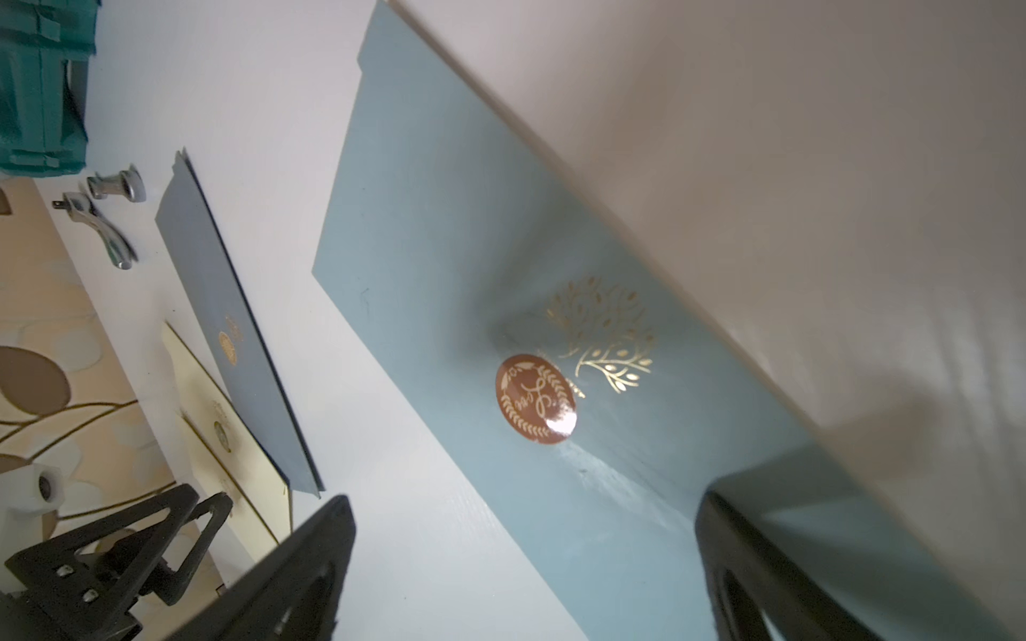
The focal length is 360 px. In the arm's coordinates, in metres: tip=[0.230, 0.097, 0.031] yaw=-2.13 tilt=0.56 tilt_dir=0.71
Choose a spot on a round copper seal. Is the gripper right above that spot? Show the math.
Round copper seal: at (532, 388)
Going straight down, the gripper lands at: (569, 454)
Offset right in the picture ≈ -0.014 m
Offset up in the picture ≈ 0.020 m
Picture right, in the arm's axes = (cos(yaw), sin(yaw)) = (cos(-2.13), sin(-2.13)) = (-0.531, -0.848)
Picture up, in the arm's axes = (-sin(yaw), cos(yaw)) = (0.848, -0.531)
Move = offset right · picture right + offset up · picture up = -0.014 · (-0.531, -0.848) + 0.020 · (0.848, -0.531) = (0.024, 0.001) m
Goal = tip + move = (0.230, 0.097) + (0.024, 0.001) = (0.254, 0.098) m
Distance to move = √(0.024² + 0.001²) = 0.024 m
Lined up (within 0.02 m)? 0.024 ≥ 0.02, so no
